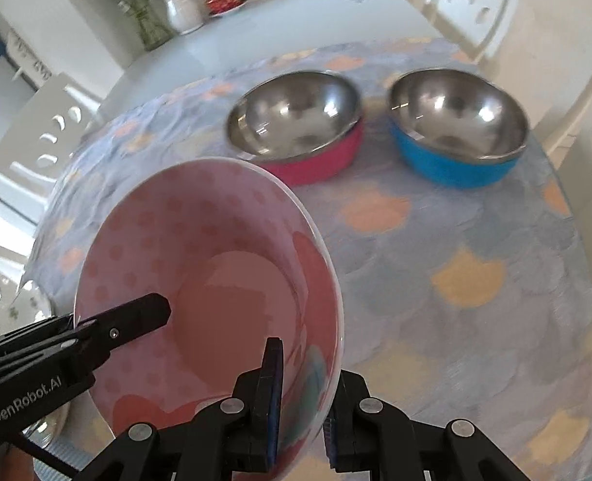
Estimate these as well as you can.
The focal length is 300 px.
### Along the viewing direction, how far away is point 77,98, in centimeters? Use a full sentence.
Seen from the camera, point 77,98 lies at a depth of 60.7 centimeters.

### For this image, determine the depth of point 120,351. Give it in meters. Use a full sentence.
Looking through the camera, point 120,351 is about 0.134 meters away.

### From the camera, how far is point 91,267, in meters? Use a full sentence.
Looking through the camera, point 91,267 is about 0.135 meters away.

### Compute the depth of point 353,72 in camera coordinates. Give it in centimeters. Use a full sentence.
The z-distance from the camera to point 353,72 is 34.7 centimeters.

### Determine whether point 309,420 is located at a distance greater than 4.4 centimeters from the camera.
yes

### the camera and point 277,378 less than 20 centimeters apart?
yes

